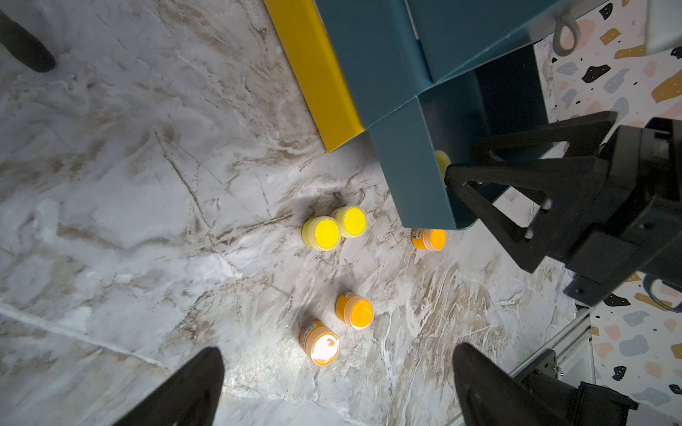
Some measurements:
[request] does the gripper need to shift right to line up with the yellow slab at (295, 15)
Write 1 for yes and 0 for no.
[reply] 0
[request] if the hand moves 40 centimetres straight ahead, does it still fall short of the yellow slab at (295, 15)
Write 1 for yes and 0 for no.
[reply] 0
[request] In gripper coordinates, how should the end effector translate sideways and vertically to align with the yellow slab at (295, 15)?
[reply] left: 3.8 centimetres, up: 14.8 centimetres
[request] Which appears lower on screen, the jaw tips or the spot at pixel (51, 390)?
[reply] the spot at pixel (51, 390)
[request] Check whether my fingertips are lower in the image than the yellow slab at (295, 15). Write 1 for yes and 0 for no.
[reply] 1
